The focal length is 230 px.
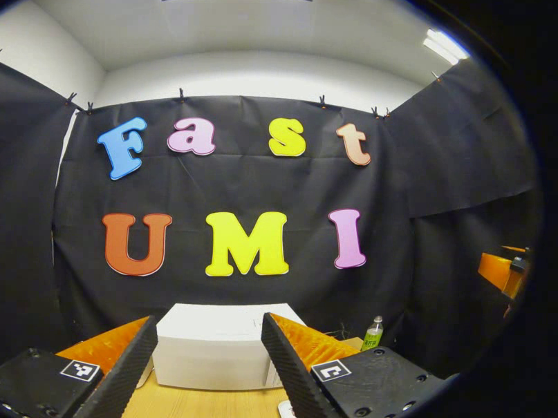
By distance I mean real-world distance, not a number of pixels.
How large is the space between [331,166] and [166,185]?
781 millimetres

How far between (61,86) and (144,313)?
68.68 inches

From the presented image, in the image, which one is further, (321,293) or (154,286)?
(321,293)

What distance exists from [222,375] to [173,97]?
1.46 meters

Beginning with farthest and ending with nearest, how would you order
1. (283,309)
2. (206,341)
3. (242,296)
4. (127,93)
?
1. (127,93)
2. (242,296)
3. (283,309)
4. (206,341)

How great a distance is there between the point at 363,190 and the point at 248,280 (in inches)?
29.03

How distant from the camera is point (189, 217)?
84.1 centimetres

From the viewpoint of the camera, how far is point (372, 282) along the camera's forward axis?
97.8 centimetres

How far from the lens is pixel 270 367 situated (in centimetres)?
42.5

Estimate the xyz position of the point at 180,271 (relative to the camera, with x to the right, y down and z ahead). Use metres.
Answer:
(-0.380, 0.285, 0.775)

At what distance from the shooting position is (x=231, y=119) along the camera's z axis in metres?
1.00

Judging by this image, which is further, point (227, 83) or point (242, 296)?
point (227, 83)

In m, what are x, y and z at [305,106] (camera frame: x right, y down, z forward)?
(0.189, -0.655, 1.139)

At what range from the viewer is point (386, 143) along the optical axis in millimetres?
1213

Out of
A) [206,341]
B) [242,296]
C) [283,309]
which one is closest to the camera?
[206,341]

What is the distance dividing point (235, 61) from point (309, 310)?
71.33 inches

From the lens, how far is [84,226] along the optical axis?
26.76 inches

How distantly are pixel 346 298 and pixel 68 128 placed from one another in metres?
1.74

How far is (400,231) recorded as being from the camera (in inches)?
42.88

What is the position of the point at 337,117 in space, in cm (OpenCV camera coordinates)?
(38.0, -60.6, 118.7)

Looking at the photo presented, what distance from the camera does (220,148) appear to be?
0.95 m

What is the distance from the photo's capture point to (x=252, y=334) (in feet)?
1.53

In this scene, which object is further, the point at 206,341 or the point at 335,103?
the point at 335,103
